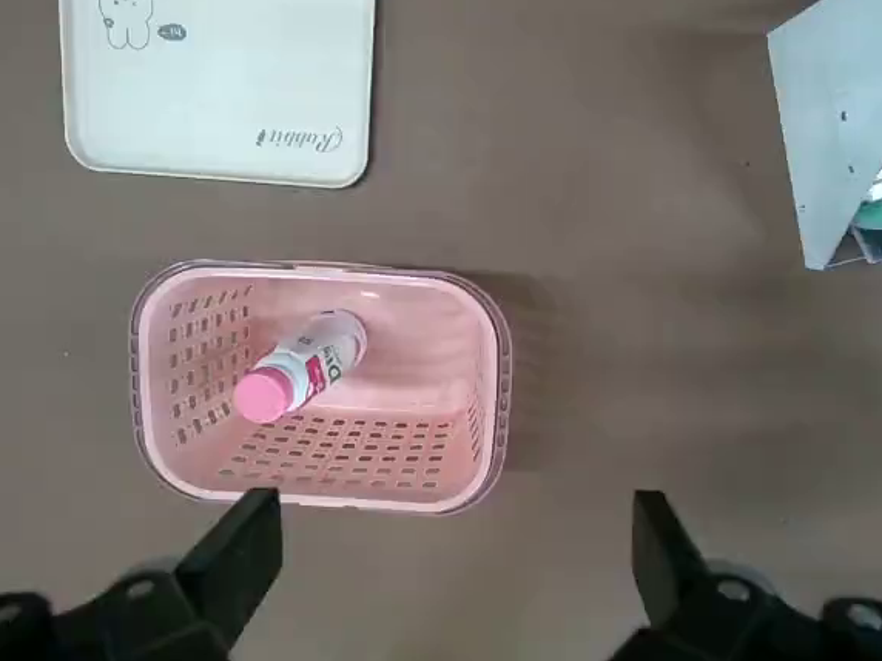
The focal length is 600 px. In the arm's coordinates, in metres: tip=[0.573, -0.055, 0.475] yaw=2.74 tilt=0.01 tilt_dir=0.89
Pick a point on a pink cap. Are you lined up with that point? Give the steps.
Pink cap: at (264, 396)
Spot straight below the gripper: (490, 315)
Gap right in the picture ≈ -0.163 m
Gap up in the picture ≈ -0.055 m
Picture right, in the arm's axes = (cos(yaw), sin(yaw)) = (cos(2.74), sin(2.74)) = (-0.920, 0.391)
Picture up, in the arm's axes = (-sin(yaw), cos(yaw)) = (-0.391, -0.920)
Move = gap right * picture right + gap up * picture up = -0.163 * (-0.920, 0.391) + (-0.055) * (-0.391, -0.920) = (0.171, -0.013) m
Goal = tip + move = (0.573, -0.055) + (0.171, -0.013) = (0.744, -0.068) m
Length of the move = sqrt(0.171^2 + (-0.013)^2) = 0.171 m
Lined up (within 0.02 m)? 0.171 >= 0.02, so no
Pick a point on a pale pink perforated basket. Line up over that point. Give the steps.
Pale pink perforated basket: at (412, 458)
Spot straight below the gripper: (490, 315)
Gap right in the picture ≈ -0.076 m
Gap up in the picture ≈ -0.149 m
Picture right, in the arm's axes = (cos(yaw), sin(yaw)) = (cos(2.74), sin(2.74)) = (-0.920, 0.391)
Picture up, in the arm's axes = (-sin(yaw), cos(yaw)) = (-0.391, -0.920)
Move = gap right * picture right + gap up * picture up = -0.076 * (-0.920, 0.391) + (-0.149) * (-0.391, -0.920) = (0.128, 0.107) m
Goal = tip + move = (0.573, -0.055) + (0.128, 0.107) = (0.701, 0.052) m
Length of the move = sqrt(0.128^2 + 0.107^2) = 0.167 m
Lined up to begin with (within 0.02 m)? 0.167 >= 0.02, so no
